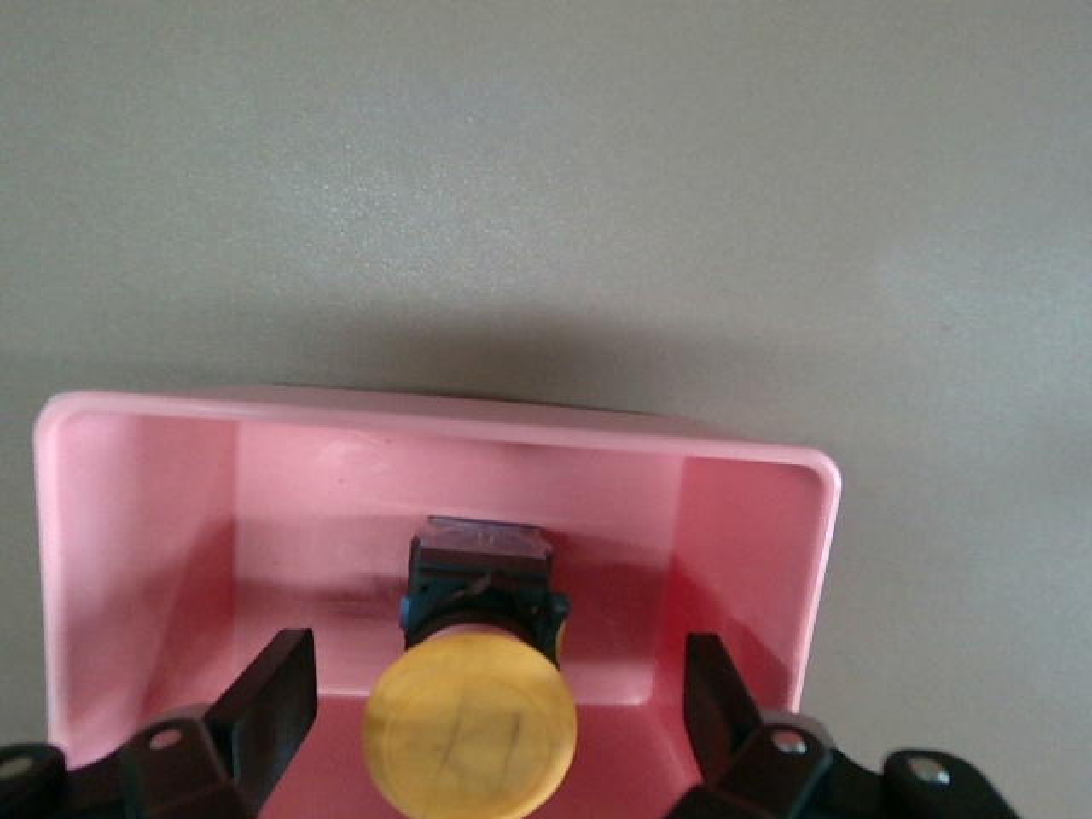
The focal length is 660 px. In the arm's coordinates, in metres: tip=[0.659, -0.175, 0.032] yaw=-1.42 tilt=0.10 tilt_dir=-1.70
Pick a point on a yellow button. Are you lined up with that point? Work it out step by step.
Yellow button: pixel (473, 726)
Spot straight below the gripper: (506, 652)
Error right in the image ≈ -0.007 m
Error up in the image ≈ 0.011 m, ignoring height (the point only appears below the landing spot because of the viewpoint)
Image right, in the arm's axes = (cos(yaw), sin(yaw)) = (cos(-1.42), sin(-1.42)) = (0.150, -0.989)
Image up, in the arm's axes = (-sin(yaw), cos(yaw)) = (0.989, 0.150)
Move = error right × image right + error up × image up = -0.007 × (0.150, -0.989) + 0.011 × (0.989, 0.150) = (0.010, 0.009) m
Target = tip + move = (0.659, -0.175) + (0.010, 0.009) = (0.669, -0.166) m
Distance to move = √(0.010² + 0.009²) = 0.013 m
Lined up (within 0.02 m)? 0.013 < 0.02, so yes
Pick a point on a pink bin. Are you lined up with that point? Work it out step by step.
Pink bin: pixel (139, 514)
Spot straight below the gripper: (506, 652)
Error right in the image ≈ -0.075 m
Error up in the image ≈ 0.043 m
Image right, in the arm's axes = (cos(yaw), sin(yaw)) = (cos(-1.42), sin(-1.42)) = (0.150, -0.989)
Image up, in the arm's axes = (-sin(yaw), cos(yaw)) = (0.989, 0.150)
Move = error right × image right + error up × image up = -0.075 × (0.150, -0.989) + 0.043 × (0.989, 0.150) = (0.031, 0.081) m
Target = tip + move = (0.659, -0.175) + (0.031, 0.081) = (0.690, -0.094) m
Distance to move = √(0.031² + 0.081²) = 0.087 m
Lined up (within 0.02 m)? 0.087 ≥ 0.02, so no
